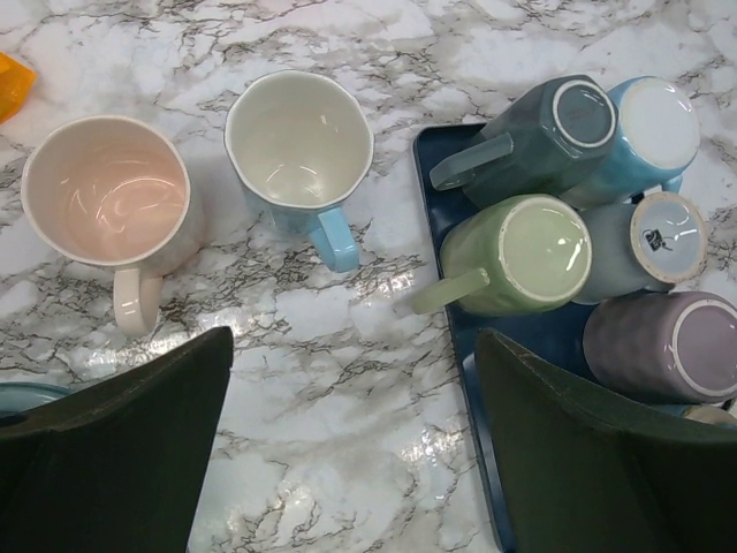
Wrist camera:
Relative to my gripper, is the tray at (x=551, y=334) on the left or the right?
right

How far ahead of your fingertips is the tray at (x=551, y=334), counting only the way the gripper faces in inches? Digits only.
5.4

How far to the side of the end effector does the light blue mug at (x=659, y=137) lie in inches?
right by 8.7

